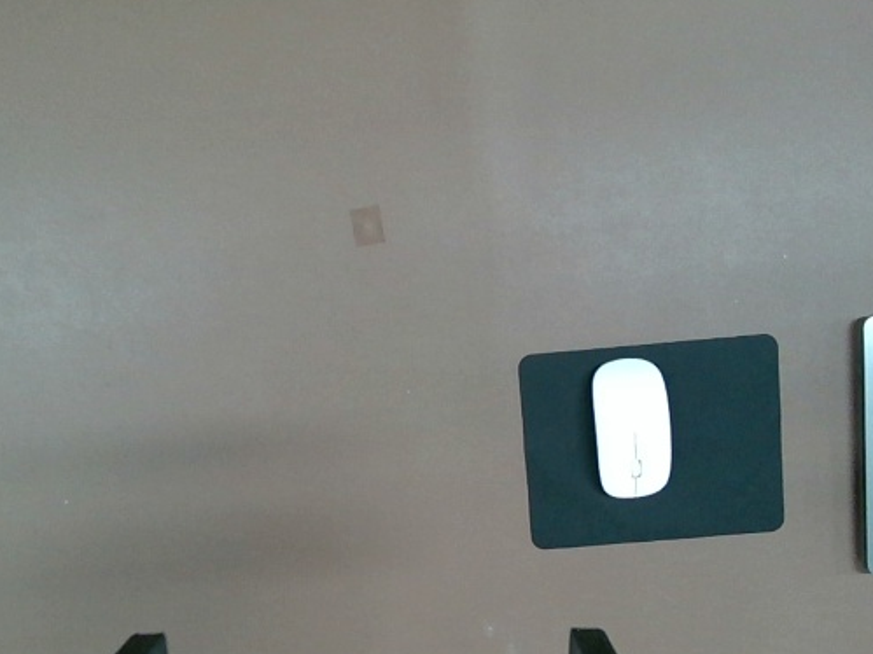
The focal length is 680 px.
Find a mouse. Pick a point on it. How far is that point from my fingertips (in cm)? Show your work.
Where the fingertips would meet: pixel (372, 643), depth ≈ 16.4 cm
Mouse: pixel (628, 431), depth ≈ 53.7 cm
Forward = object depth - fingertip depth = 53.7 - 16.4 = 37.3 cm
Right of the fingertips ≈ 18.0 cm
Down from the fingertips ≈ -2.7 cm
Distance = sqrt(forward^2 + right^2 + down^2) = sqrt(37.3^2 + 18.0^2 + (-2.7)^2) = 41.5 cm
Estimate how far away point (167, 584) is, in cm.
58.2
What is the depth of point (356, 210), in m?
0.540
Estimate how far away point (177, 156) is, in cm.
54.0
